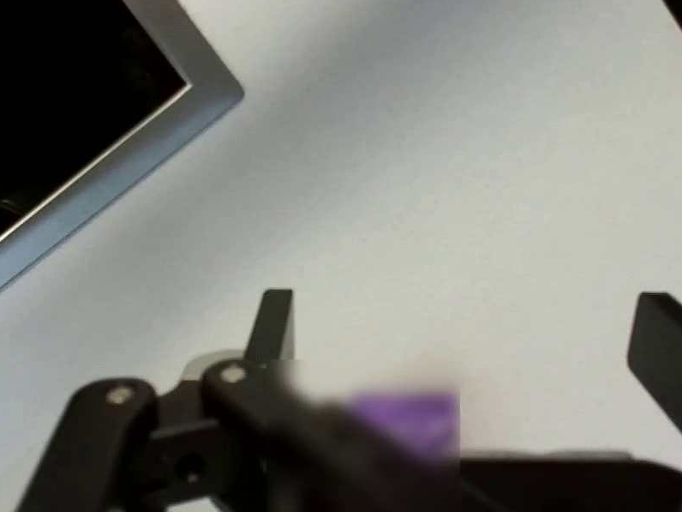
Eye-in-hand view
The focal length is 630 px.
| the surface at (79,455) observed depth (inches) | 3.7 |
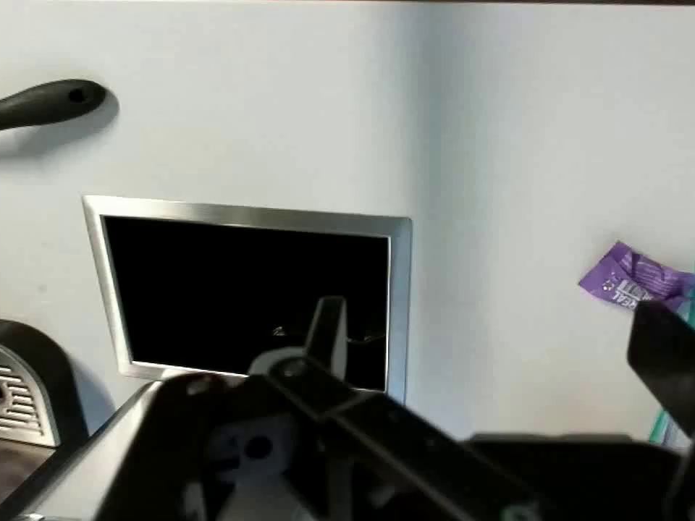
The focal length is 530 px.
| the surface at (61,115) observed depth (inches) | 17.1 |
